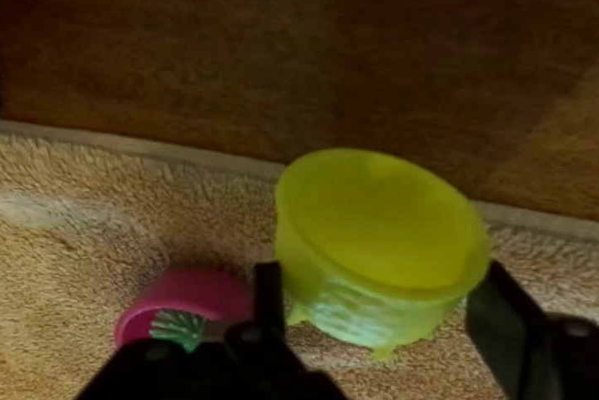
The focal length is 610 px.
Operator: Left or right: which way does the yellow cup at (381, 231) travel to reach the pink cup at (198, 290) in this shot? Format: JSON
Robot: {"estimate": "left"}
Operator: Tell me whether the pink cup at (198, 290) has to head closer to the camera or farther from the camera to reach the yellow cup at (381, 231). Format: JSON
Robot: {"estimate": "closer"}
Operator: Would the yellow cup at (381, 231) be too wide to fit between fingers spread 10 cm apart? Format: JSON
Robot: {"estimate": false}
